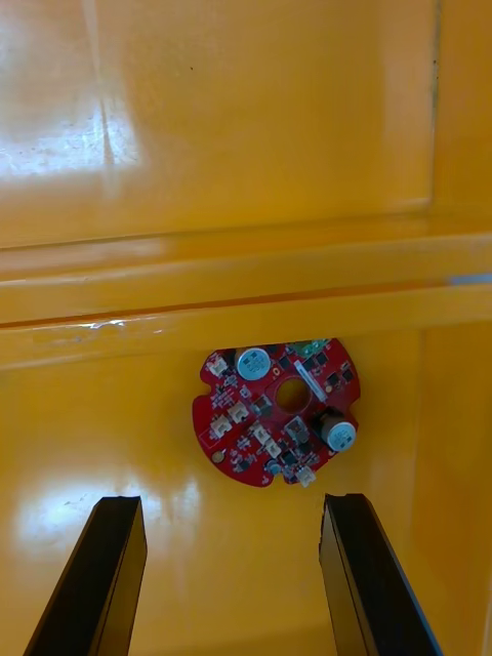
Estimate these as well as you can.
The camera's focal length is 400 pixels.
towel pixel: Towel not found
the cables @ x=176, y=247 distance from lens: Not visible
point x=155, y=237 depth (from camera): 19 cm
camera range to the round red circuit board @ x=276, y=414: 21 cm
